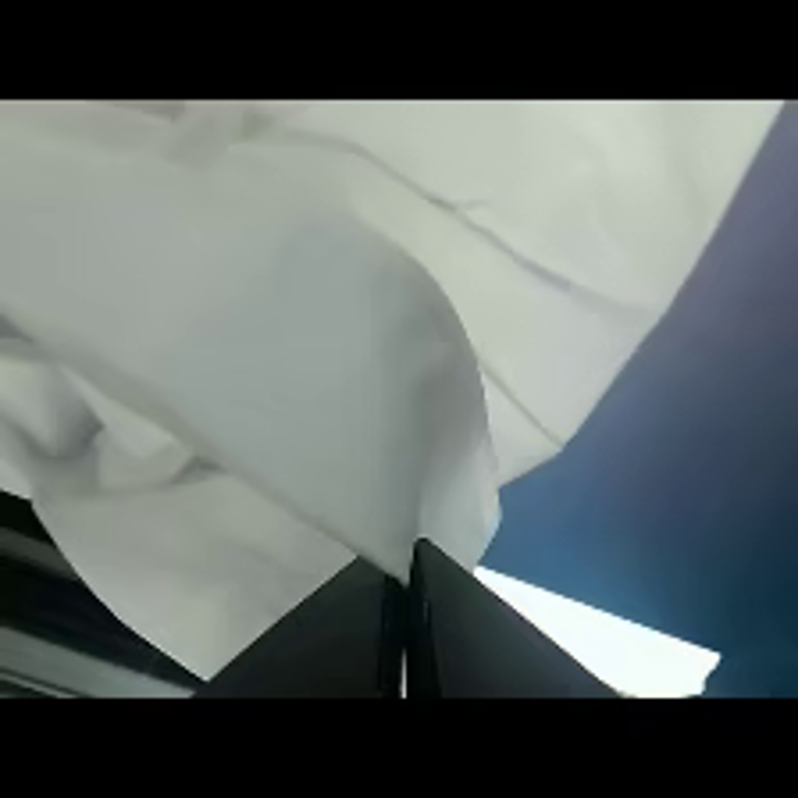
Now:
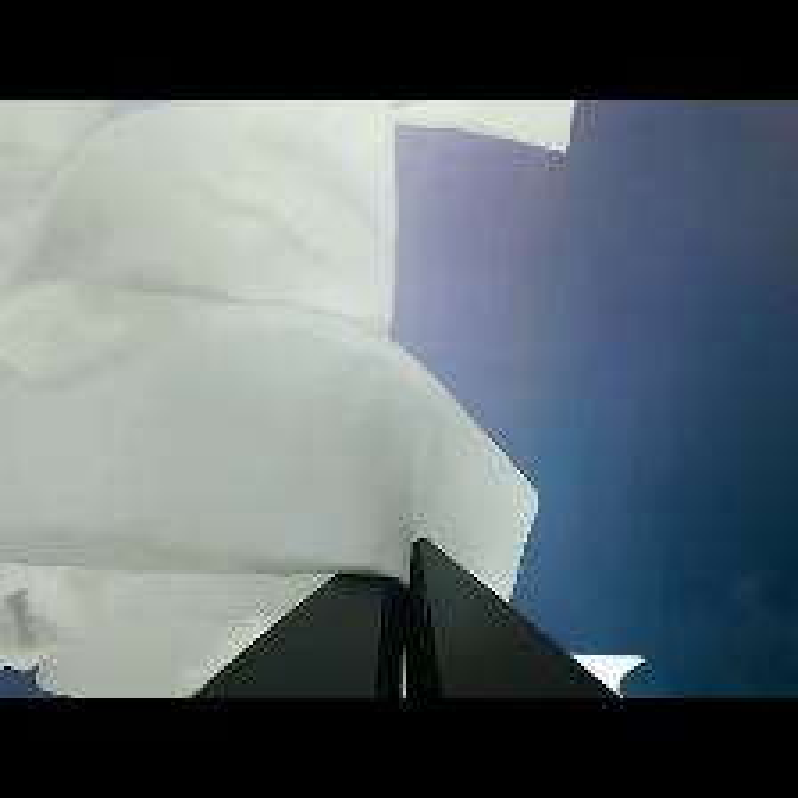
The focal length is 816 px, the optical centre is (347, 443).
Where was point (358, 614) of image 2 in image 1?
on the gripper
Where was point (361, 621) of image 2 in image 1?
on the gripper
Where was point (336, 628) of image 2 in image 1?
on the gripper
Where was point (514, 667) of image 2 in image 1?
on the gripper
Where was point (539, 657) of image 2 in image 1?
on the gripper
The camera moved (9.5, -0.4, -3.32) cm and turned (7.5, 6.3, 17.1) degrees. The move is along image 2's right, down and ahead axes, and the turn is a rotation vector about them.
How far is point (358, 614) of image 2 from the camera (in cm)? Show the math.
Match in image 1: it moves with the camera, so can't triangulate
Estimated depth ≈ 13.2 cm
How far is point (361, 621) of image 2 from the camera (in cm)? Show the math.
Match in image 1: it moves with the camera, so can't triangulate
Estimated depth ≈ 13.0 cm
